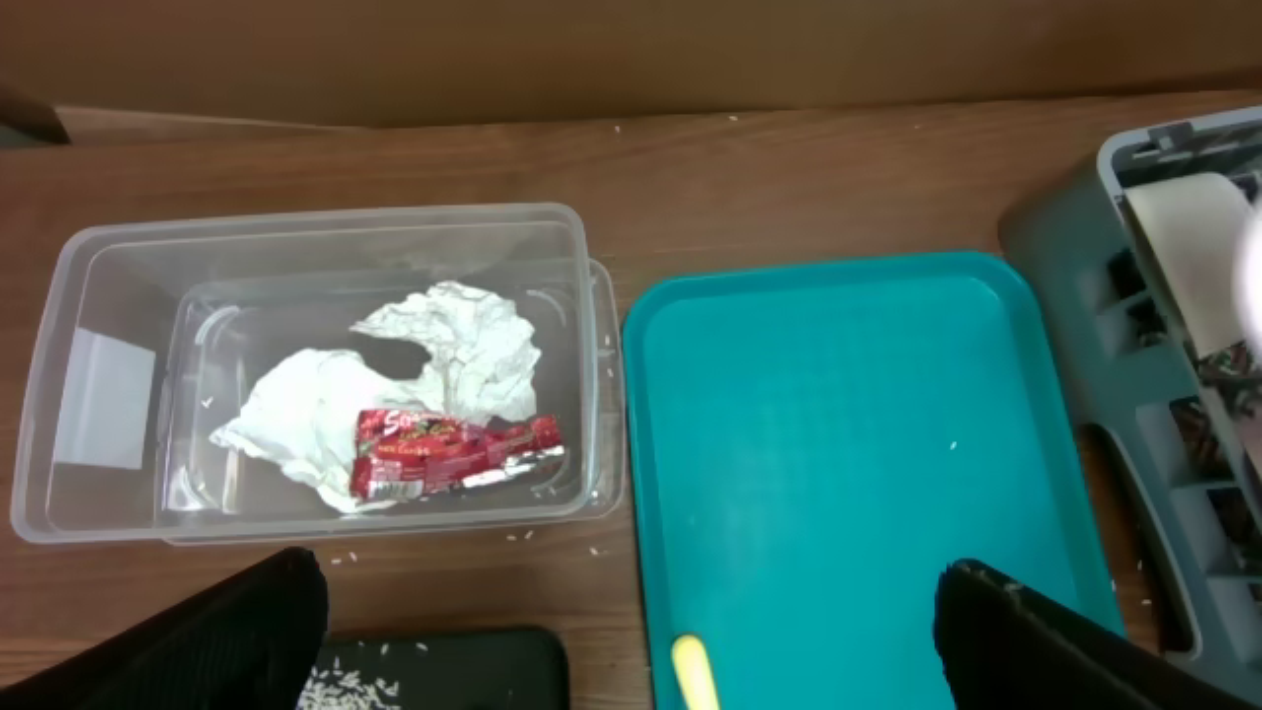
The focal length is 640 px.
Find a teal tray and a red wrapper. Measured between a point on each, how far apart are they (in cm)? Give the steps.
Teal tray: pixel (848, 454), depth ≈ 45.0 cm
Red wrapper: pixel (454, 452), depth ≈ 41.4 cm
Offset across the image ≈ 26.7 cm
Depth offset = 45.0 - 41.4 = 3.6 cm
Total distance = √(offset across the image² + depth offset²) = √(26.7² + 3.6²) = 26.9 cm
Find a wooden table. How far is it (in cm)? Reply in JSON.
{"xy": [590, 531], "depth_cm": 44.0}
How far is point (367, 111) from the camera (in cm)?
50.6
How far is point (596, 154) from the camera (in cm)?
51.3
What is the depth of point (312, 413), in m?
0.42
